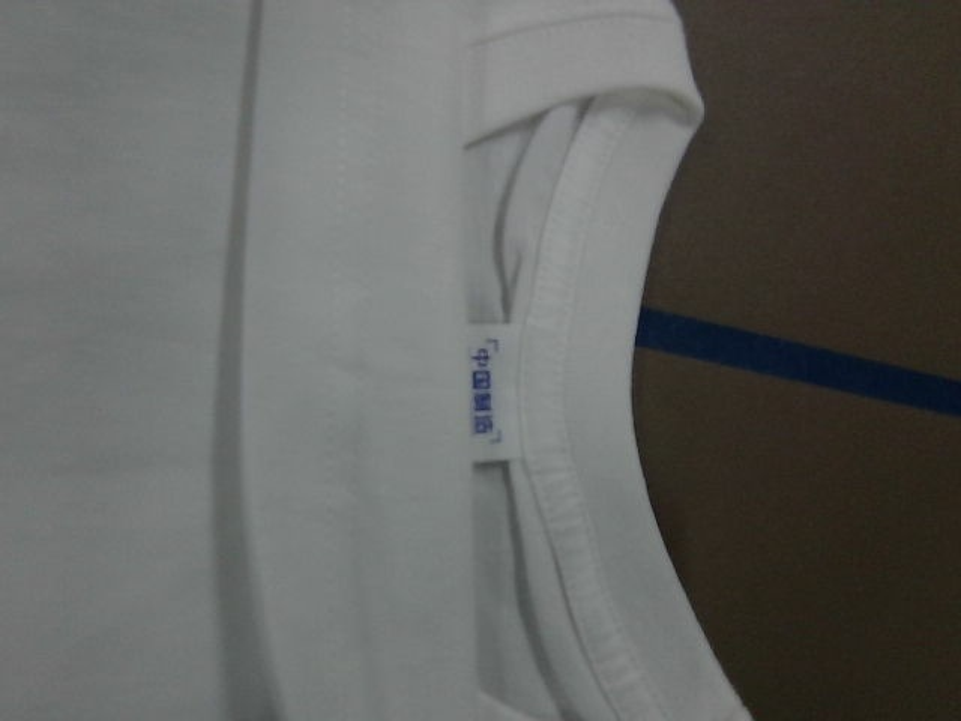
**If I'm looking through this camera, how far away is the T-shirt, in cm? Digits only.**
14.1

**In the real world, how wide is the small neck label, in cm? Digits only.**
1.0

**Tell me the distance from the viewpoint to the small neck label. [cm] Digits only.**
15.2

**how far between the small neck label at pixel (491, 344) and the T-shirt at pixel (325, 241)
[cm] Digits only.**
4.1

